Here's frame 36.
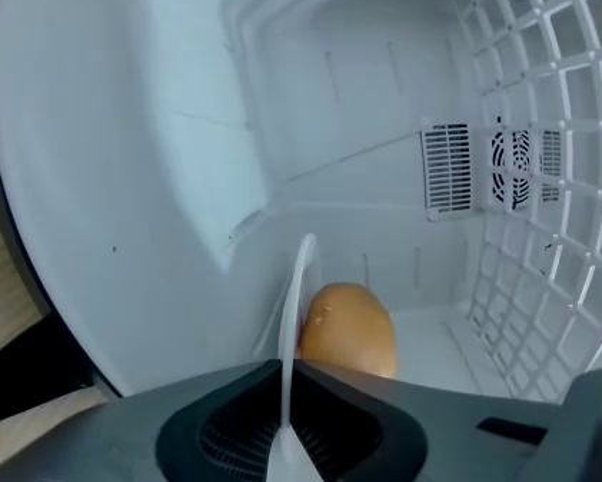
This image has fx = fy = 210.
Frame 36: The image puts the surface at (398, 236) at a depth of 0.225 m.
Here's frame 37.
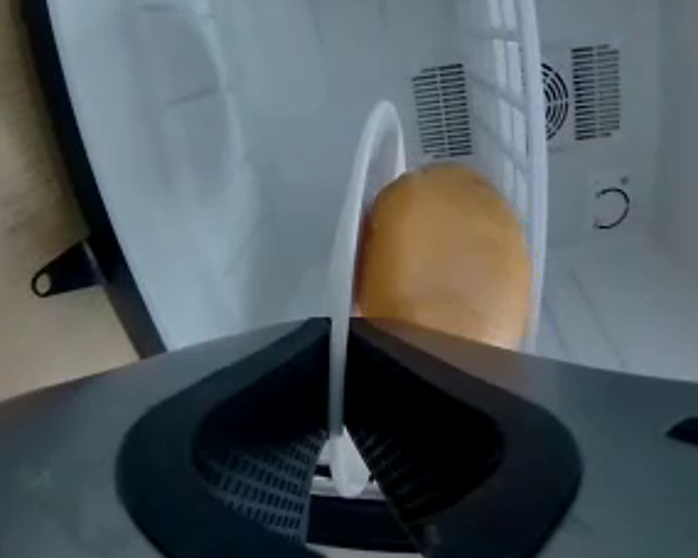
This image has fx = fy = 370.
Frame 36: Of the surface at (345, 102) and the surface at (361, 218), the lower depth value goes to the surface at (345, 102).
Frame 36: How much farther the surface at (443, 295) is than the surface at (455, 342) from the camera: 0.044 m.
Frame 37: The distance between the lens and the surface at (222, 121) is 0.250 m.
